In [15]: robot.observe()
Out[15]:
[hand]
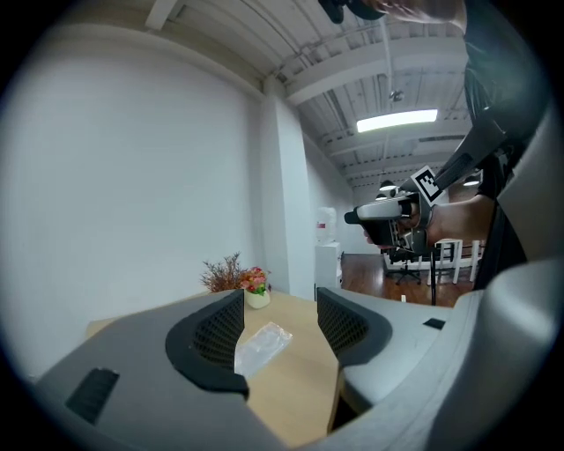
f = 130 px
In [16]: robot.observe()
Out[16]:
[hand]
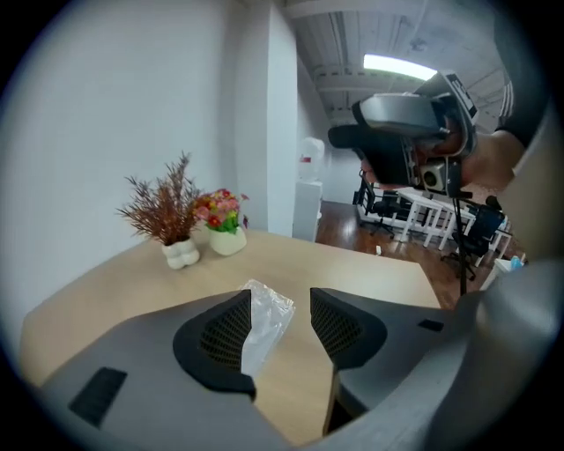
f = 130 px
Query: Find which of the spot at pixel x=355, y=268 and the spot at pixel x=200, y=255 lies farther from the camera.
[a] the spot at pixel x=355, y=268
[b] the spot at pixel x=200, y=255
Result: [b] the spot at pixel x=200, y=255
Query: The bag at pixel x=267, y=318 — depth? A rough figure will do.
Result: 0.2 metres.
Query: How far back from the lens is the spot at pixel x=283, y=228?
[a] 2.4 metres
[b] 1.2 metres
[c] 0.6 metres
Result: [b] 1.2 metres
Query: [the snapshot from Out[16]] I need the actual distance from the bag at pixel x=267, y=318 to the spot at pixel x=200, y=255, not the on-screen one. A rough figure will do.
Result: 0.3 metres.
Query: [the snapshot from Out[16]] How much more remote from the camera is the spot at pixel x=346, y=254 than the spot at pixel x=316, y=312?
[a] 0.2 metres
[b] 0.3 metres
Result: [b] 0.3 metres
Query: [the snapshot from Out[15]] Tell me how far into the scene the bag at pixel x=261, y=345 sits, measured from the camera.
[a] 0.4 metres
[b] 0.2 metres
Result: [a] 0.4 metres
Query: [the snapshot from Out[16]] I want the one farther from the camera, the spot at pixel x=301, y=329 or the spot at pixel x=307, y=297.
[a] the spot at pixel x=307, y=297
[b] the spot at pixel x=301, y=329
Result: [a] the spot at pixel x=307, y=297
